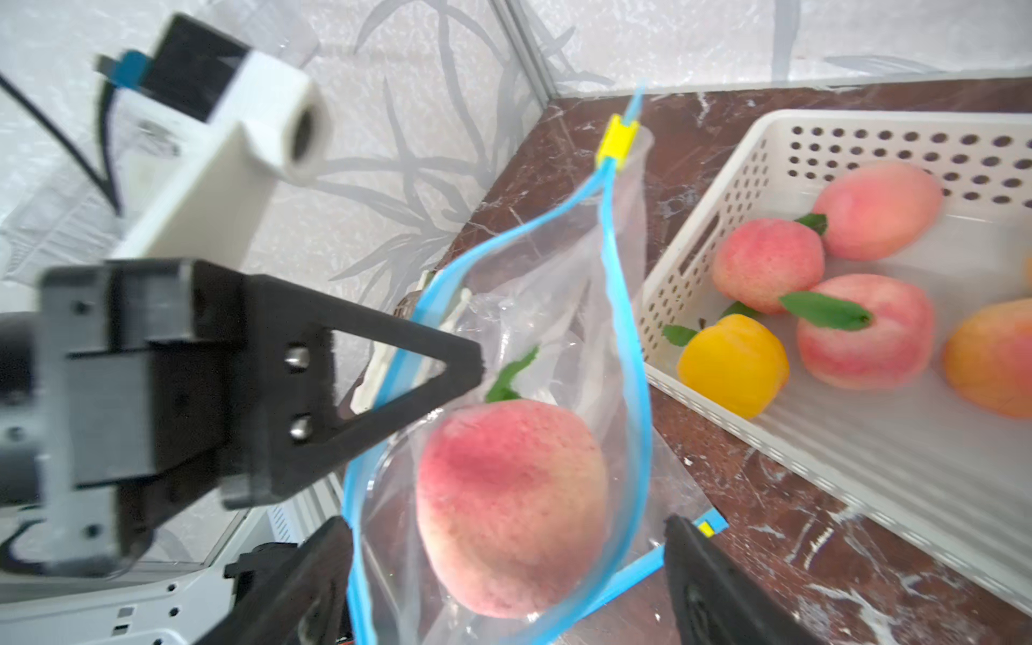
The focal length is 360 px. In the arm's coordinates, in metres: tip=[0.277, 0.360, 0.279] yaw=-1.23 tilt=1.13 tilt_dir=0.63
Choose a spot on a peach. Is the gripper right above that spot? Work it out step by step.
Peach: at (511, 501)
Going straight down, the gripper lands at: (556, 542)
Error right in the image ≈ -0.010 m
Error up in the image ≈ 0.011 m
Image right, in the arm's axes = (cos(yaw), sin(yaw)) = (cos(-1.23), sin(-1.23)) = (0.334, -0.942)
Image up, in the arm's axes = (-sin(yaw), cos(yaw)) = (0.942, 0.334)
Move = error right × image right + error up × image up = -0.010 × (0.334, -0.942) + 0.011 × (0.942, 0.334) = (0.007, 0.013) m
New position = tip + move = (0.277, 0.360) + (0.007, 0.013) = (0.284, 0.373) m
Length of the move = √(0.007² + 0.013²) = 0.015 m
Lined up (within 0.02 m)? 0.015 < 0.02, so yes
